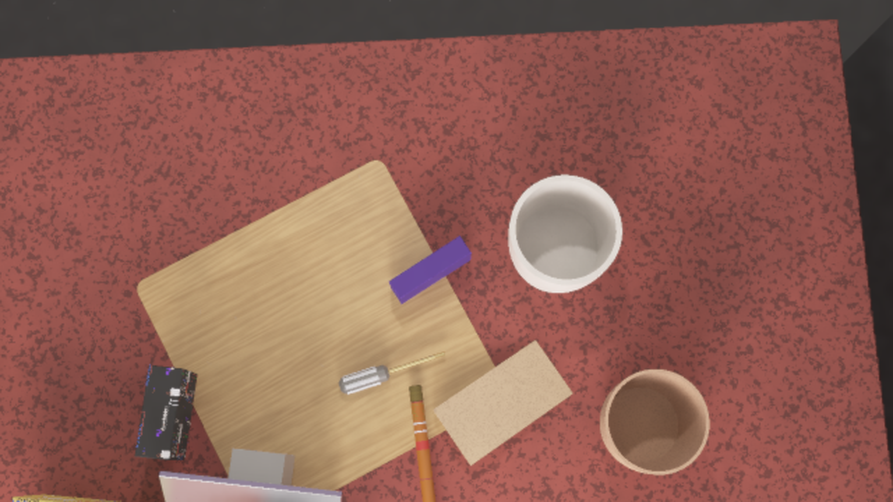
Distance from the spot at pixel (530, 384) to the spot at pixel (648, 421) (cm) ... 11.2 centimetres
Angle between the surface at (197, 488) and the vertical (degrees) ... 31 deg
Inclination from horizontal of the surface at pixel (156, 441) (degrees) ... 0 deg
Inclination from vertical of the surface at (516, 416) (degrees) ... 79 deg
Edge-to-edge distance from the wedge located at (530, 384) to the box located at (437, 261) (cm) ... 9.5 centimetres
